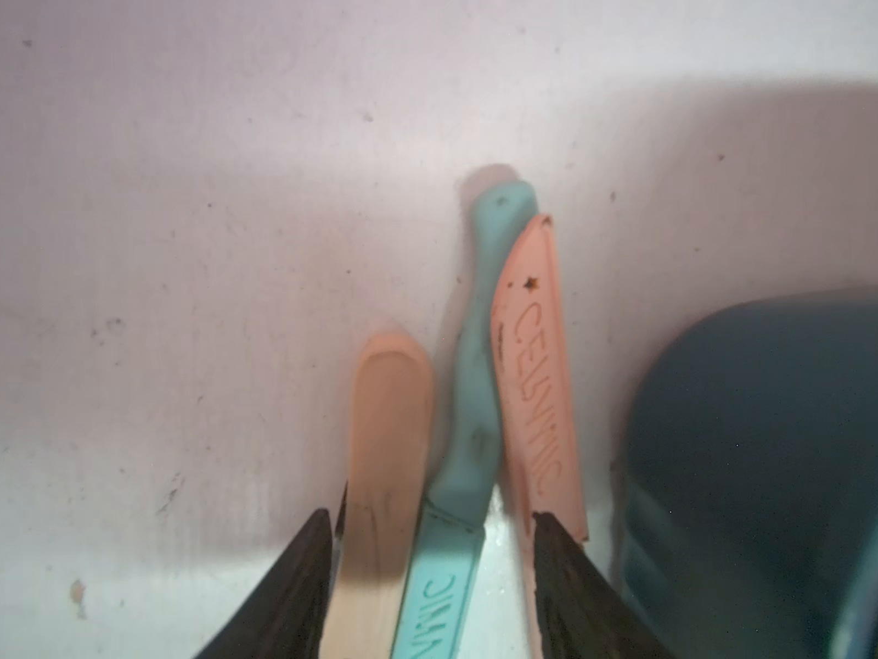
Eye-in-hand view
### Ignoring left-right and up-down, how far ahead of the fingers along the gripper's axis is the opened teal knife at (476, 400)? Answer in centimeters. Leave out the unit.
1.7

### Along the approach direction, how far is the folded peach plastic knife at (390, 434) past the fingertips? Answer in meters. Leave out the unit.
0.012

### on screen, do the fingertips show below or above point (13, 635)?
above

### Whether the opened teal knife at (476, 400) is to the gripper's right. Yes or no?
yes

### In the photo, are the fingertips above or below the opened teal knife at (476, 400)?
below

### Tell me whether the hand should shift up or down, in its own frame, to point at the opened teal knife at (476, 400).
up

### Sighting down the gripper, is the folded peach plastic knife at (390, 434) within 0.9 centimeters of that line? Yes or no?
no

